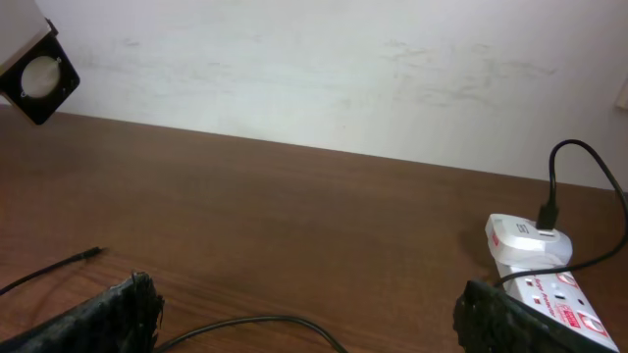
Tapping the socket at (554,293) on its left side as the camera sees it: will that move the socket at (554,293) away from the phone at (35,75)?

Yes.

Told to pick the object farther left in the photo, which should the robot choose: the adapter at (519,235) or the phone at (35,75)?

The phone.

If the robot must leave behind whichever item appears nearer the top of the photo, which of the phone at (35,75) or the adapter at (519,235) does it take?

The adapter.

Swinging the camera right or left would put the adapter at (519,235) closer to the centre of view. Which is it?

Right.

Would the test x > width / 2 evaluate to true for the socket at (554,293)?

Yes.

